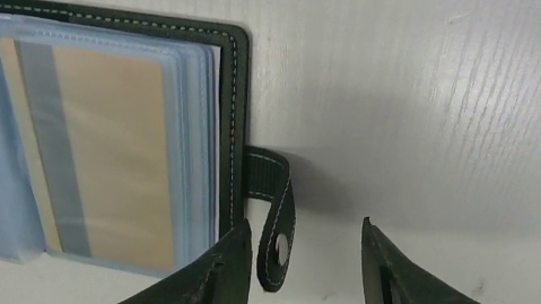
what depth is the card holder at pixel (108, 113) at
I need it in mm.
147
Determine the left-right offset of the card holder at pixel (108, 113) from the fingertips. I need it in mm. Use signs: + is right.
-65
